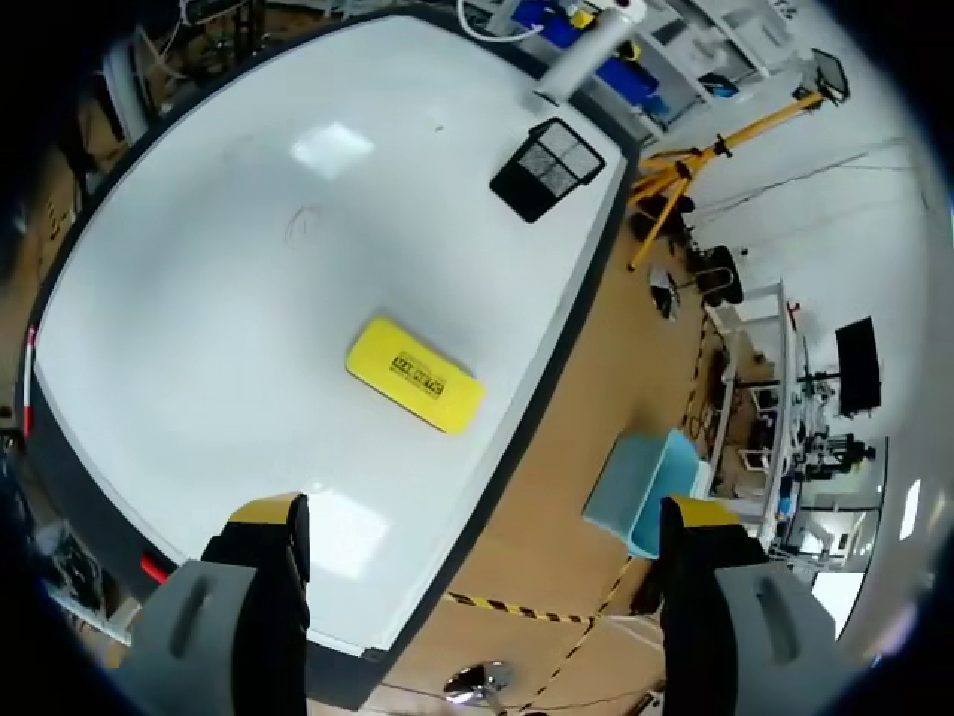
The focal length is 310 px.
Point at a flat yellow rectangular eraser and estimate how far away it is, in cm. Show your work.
Location: (415, 373)
Edges: (357, 338), (475, 414)
Span in the image = √((475 - 357)² + (414 - 338)²) = 140 px
Real span ≈ 11.1 cm
Distance = focal length · real span / span in the image = 310 · 11.1 / 140 = 24.6 cm
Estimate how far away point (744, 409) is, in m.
2.293
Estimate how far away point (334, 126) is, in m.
0.252
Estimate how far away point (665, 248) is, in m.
1.884
